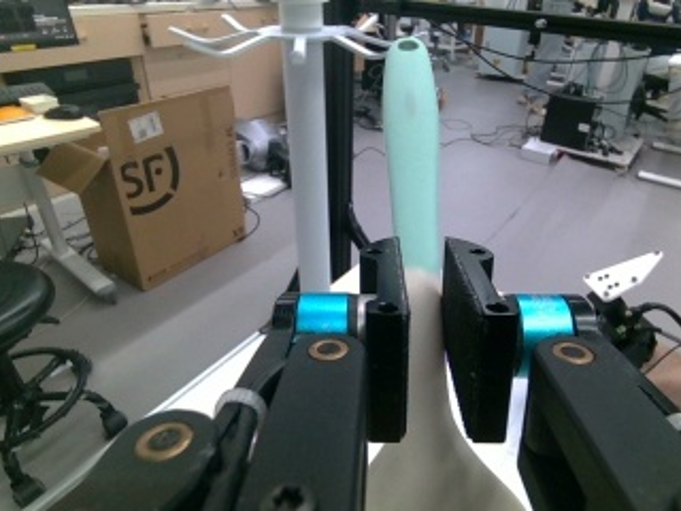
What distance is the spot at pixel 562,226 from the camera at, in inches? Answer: 91.9
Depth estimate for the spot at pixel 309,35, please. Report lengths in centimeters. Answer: 19.0
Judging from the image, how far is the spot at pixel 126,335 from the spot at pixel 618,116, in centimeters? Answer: 328.8
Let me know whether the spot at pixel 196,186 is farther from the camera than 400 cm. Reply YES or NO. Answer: NO
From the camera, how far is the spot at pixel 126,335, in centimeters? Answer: 160.3
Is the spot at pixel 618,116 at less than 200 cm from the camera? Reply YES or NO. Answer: NO
